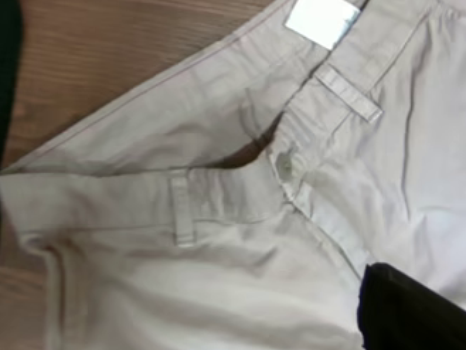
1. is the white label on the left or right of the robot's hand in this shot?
right
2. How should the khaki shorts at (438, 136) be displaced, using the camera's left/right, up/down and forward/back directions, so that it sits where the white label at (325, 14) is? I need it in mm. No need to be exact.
left: 87 mm; up: 92 mm; back: 2 mm
